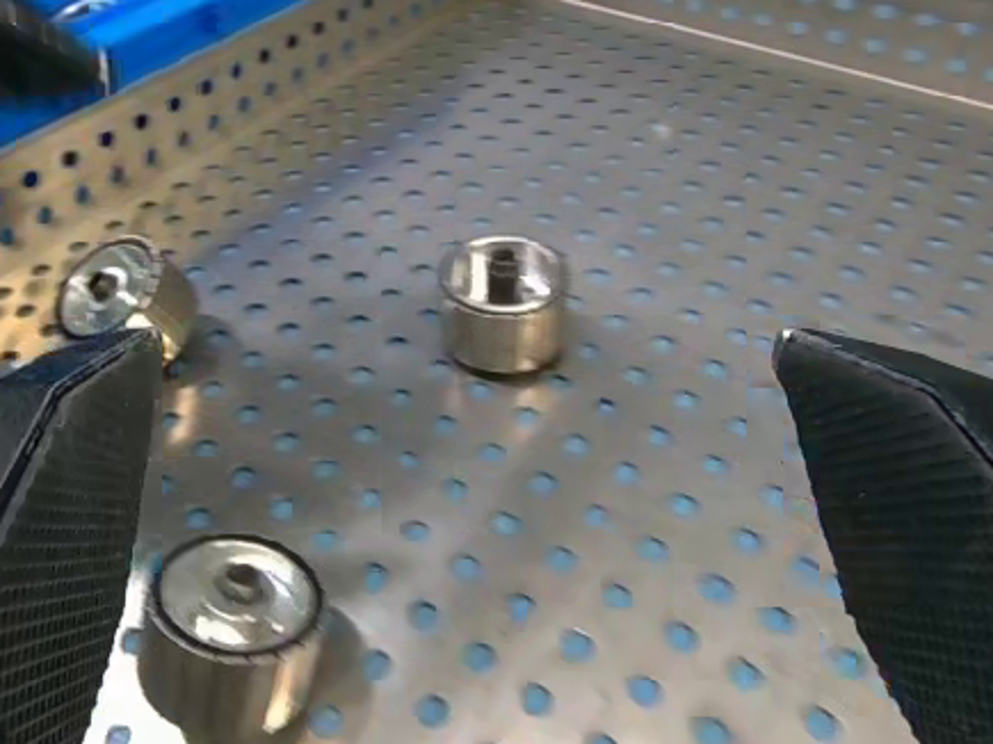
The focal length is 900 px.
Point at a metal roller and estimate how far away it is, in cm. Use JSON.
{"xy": [236, 603], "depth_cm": 17.3}
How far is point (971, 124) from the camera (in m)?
0.326
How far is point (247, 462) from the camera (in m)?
0.229
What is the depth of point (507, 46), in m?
0.399
